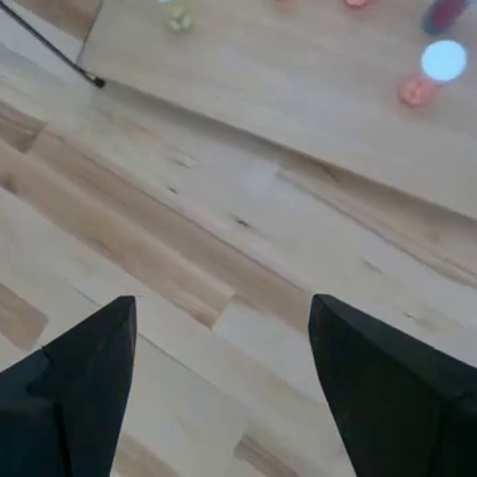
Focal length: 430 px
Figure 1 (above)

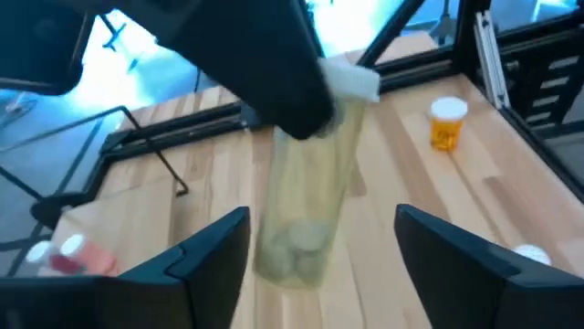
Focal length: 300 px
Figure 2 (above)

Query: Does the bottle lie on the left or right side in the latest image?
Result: left
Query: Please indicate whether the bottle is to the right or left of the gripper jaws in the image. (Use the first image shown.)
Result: right
